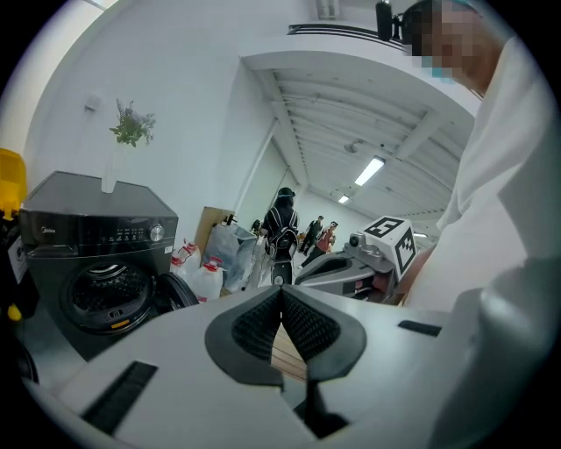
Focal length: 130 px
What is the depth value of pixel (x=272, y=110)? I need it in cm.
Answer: Approximately 166.9 cm.
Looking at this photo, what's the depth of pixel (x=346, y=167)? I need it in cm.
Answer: Approximately 272.3 cm.
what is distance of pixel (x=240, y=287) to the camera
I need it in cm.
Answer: Approximately 185.6 cm.
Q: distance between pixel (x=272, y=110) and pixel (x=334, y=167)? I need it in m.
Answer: Approximately 2.049 m.
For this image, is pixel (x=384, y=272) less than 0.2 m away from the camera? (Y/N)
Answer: Y.
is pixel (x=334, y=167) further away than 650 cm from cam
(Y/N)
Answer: N.
